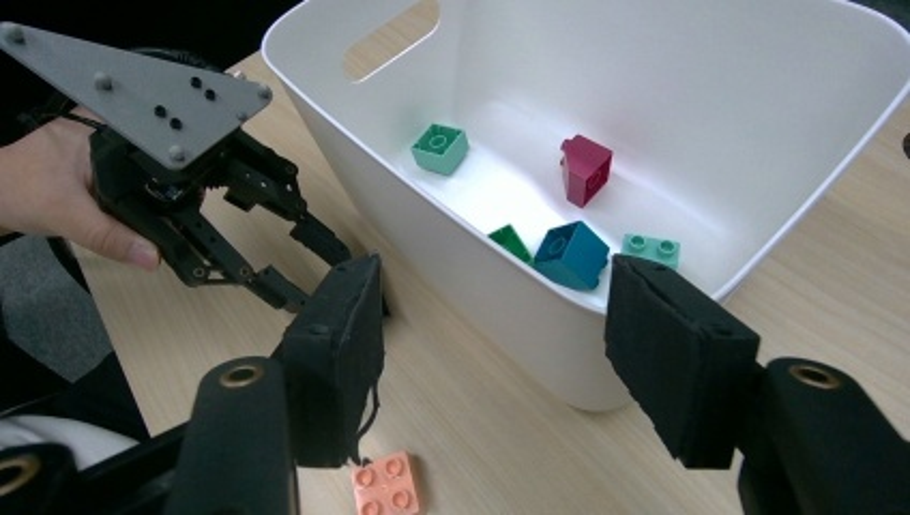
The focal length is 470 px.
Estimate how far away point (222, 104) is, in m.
0.206
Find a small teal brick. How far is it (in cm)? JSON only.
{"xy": [574, 252], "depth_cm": 28.1}
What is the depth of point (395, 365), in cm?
29.6
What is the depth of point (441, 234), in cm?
19.5
